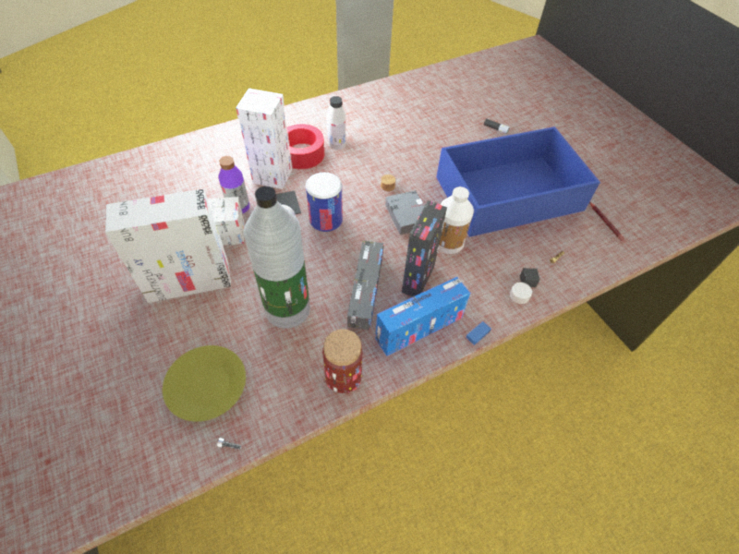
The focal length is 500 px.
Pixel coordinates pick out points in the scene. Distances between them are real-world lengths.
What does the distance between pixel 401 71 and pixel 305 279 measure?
2.179m

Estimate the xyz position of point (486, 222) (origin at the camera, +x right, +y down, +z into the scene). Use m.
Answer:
(0.250, -0.115, 1.068)

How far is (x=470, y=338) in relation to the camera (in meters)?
0.932

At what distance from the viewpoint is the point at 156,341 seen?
92.1 cm

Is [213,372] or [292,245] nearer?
[292,245]

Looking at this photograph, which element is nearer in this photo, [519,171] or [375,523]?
[519,171]

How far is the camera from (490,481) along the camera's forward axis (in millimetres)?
1483

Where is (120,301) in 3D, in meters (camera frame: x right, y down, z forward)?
(-0.483, 0.047, 0.969)

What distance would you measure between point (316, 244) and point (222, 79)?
1.953 metres

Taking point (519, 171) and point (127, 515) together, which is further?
point (519, 171)

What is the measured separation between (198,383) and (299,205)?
45.7 cm

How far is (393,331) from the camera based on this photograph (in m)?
0.851

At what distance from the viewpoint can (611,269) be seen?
3.448 ft

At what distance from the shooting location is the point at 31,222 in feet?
3.545

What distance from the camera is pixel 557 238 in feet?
3.596

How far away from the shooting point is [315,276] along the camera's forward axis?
1.018 m

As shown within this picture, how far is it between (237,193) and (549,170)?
29.14 inches
